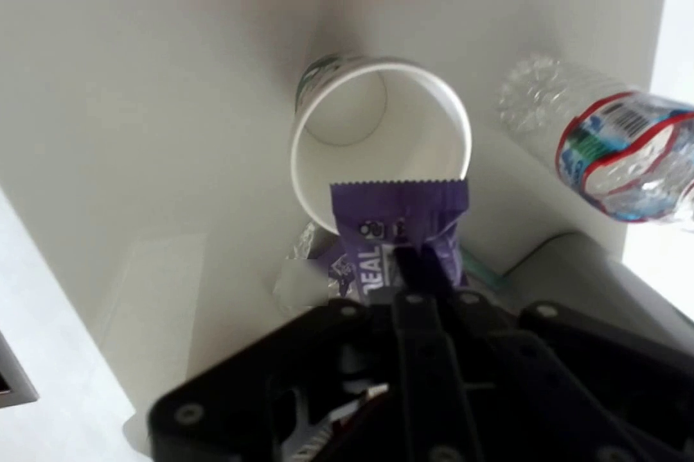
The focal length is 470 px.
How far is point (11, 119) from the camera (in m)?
0.306
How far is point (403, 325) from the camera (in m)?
0.110
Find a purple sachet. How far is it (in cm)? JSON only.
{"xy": [395, 213], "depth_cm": 16.4}
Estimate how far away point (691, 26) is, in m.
0.345
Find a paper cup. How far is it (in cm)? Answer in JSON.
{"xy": [381, 130], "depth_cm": 33.9}
